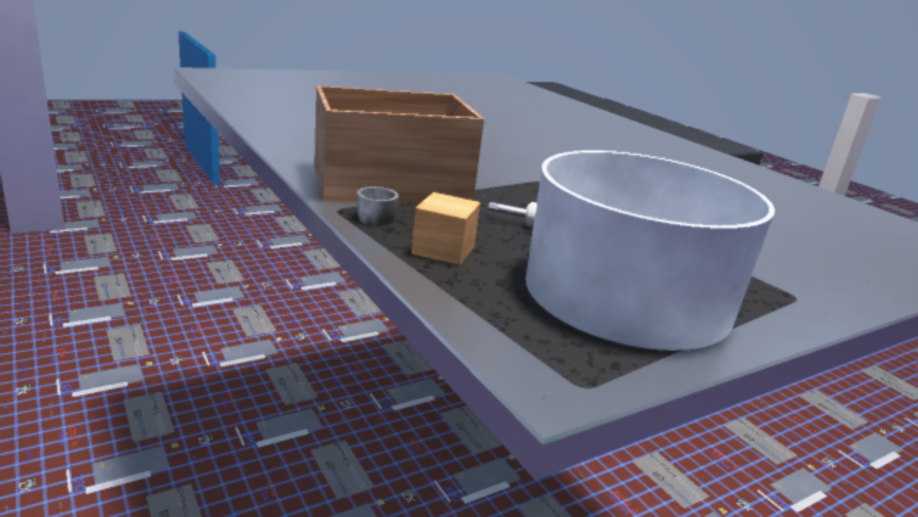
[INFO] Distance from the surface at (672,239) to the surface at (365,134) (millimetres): 328 millimetres
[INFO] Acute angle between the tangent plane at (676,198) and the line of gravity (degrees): 1 deg
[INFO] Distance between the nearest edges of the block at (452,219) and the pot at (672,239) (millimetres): 53 millimetres
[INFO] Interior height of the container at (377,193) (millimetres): 22 millimetres
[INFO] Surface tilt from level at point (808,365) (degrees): 90 deg
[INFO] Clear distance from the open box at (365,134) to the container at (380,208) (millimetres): 26 millimetres
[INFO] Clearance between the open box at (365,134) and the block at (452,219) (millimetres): 89 millimetres
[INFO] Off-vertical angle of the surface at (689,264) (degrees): 2 deg
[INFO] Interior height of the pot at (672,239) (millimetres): 92 millimetres
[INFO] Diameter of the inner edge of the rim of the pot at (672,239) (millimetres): 167 millimetres
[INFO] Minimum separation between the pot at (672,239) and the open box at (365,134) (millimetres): 132 millimetres
